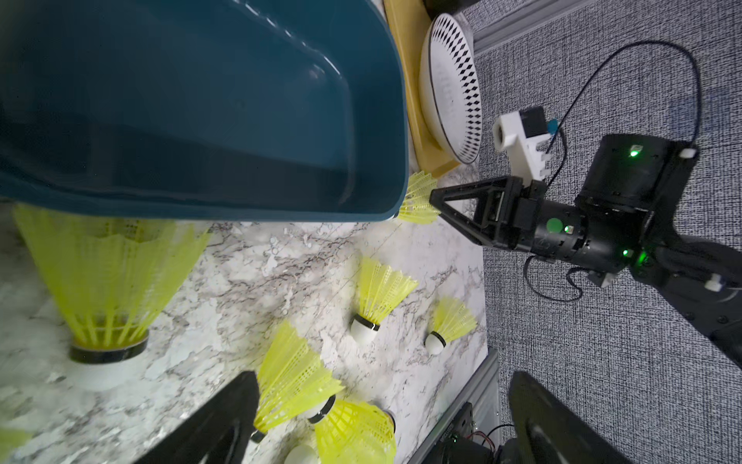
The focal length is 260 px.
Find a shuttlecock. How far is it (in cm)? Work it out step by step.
Pixel: (454, 321)
Endpoints: (429, 334), (466, 307)
Size in pixels = √((466 - 429)² + (334 - 307)²) = 46 px
Real size ≈ 6.5 cm
Distance = focal length · real size / size in pixels = 260 · 6.5 / 46 = 36.7 cm
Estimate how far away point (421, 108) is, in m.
0.38
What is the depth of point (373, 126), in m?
0.25
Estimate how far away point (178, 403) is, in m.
0.15
